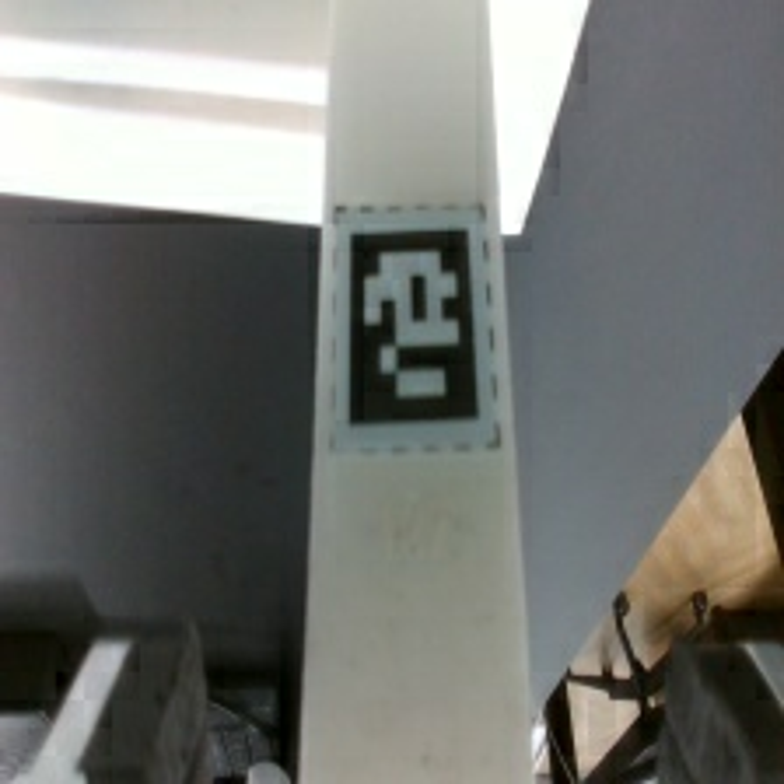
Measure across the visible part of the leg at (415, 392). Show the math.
Physical size: about 3.2 cm
Edges: (316, 392), (509, 392)
Apparent size = 509 - 316 = 193 px
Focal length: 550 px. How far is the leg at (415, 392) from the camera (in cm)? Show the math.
Distance = focal length * physical size / apparent size = 550 * 3.2 / 193 = 9.1 cm
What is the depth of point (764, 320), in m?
0.26
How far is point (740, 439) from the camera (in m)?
1.51
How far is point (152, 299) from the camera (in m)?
0.23
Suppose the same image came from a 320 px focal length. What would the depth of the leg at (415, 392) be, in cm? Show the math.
Distance = focal length * physical size / apparent size = 320 * 3.2 / 193 = 5.3 cm
